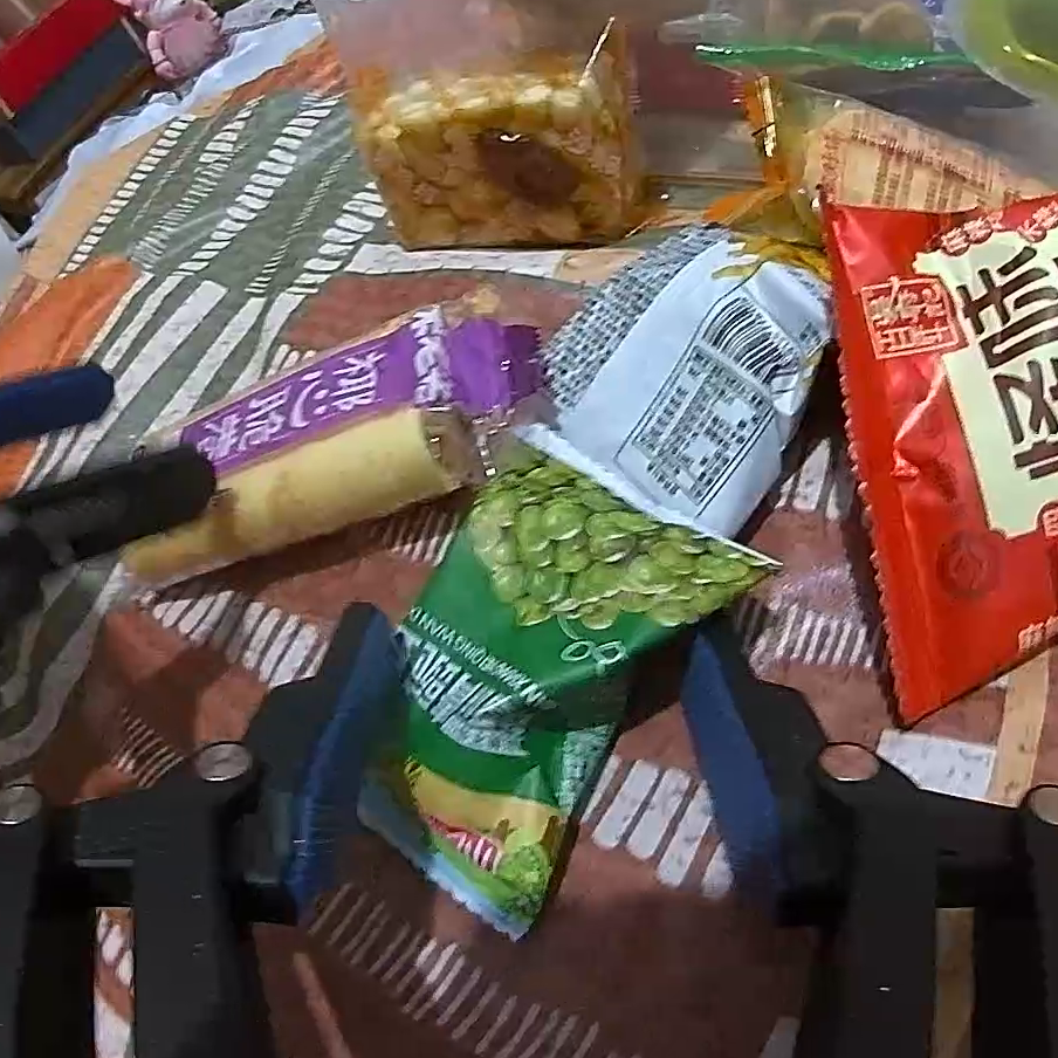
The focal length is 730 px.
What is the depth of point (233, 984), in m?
0.04
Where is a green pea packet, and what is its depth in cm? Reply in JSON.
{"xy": [558, 584], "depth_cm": 11.1}
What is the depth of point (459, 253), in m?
0.20
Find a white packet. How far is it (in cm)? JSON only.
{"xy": [681, 378], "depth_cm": 13.4}
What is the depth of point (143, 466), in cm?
12.7
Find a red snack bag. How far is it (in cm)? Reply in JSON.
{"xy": [1052, 426], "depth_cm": 9.5}
